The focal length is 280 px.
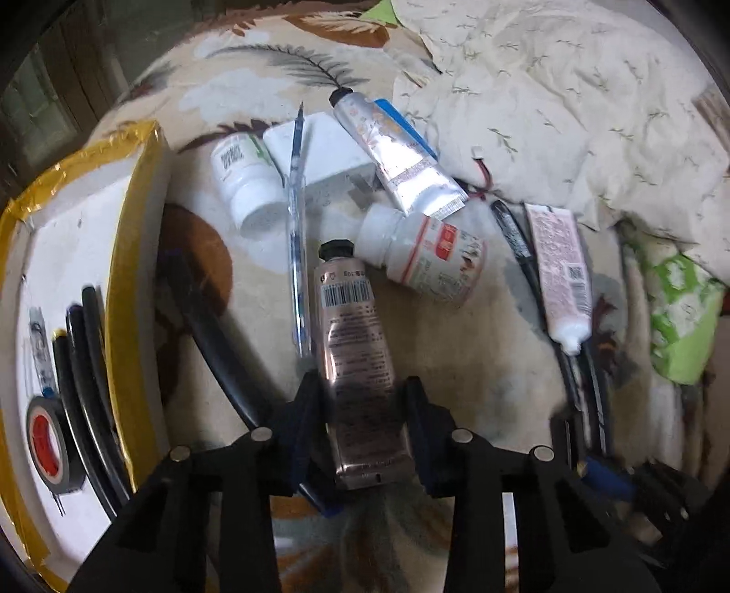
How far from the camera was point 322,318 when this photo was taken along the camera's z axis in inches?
4.57

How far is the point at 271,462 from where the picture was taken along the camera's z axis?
2.69 inches

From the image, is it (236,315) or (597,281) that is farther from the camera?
(597,281)

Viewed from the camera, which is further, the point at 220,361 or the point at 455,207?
the point at 455,207

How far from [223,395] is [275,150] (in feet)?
0.412

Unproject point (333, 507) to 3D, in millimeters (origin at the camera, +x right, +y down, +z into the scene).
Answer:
(-12, 83, 96)

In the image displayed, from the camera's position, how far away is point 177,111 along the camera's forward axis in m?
0.157

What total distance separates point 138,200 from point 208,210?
46 mm

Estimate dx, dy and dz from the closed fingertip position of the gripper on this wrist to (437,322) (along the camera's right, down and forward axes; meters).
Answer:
(0.036, -0.028, 0.002)

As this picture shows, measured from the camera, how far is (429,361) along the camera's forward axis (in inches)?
5.00

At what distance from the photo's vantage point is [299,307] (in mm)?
119

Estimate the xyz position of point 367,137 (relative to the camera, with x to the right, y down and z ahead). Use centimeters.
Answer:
(0.2, -9.4, 13.5)

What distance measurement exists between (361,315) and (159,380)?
4.03 inches

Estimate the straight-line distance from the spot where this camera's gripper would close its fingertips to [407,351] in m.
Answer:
0.026

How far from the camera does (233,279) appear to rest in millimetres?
128

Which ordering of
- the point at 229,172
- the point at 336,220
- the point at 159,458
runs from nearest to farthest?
the point at 159,458, the point at 229,172, the point at 336,220

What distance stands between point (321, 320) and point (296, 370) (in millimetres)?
26

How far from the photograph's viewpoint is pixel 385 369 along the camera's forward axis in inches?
4.35

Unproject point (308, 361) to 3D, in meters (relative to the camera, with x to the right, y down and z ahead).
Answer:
(-0.024, 0.023, 0.122)

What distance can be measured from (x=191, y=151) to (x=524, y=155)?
22.7cm

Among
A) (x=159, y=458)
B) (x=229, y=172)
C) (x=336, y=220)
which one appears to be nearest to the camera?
(x=159, y=458)

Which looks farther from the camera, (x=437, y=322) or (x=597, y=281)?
(x=597, y=281)

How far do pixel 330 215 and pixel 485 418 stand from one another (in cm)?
13.2

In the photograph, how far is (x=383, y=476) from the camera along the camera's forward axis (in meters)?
0.100

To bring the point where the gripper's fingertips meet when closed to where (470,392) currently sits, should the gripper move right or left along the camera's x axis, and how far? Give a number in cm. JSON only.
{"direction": "right", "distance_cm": 5.2}

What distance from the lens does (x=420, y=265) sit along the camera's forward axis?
4.44 inches

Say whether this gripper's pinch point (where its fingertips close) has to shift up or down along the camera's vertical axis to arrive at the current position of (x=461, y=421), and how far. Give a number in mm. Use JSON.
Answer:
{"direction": "down", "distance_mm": 19}
